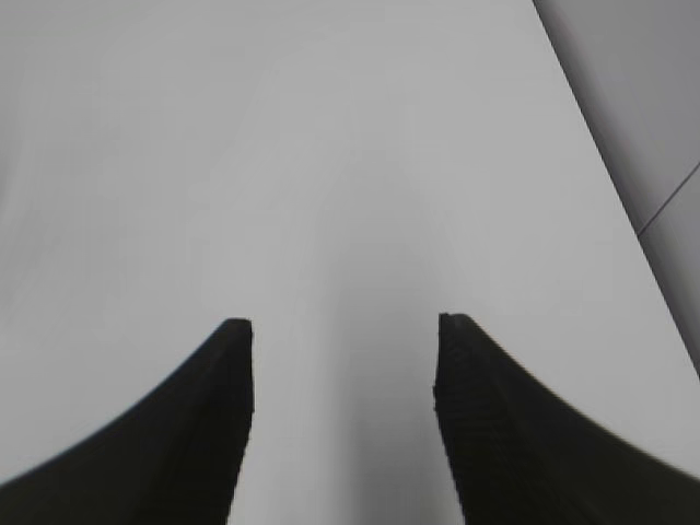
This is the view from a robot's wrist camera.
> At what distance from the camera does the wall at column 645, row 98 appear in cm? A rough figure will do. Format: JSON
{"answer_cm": 40}
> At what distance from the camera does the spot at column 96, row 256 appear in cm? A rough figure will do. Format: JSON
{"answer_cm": 40}
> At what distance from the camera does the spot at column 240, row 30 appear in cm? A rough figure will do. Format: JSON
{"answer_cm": 52}
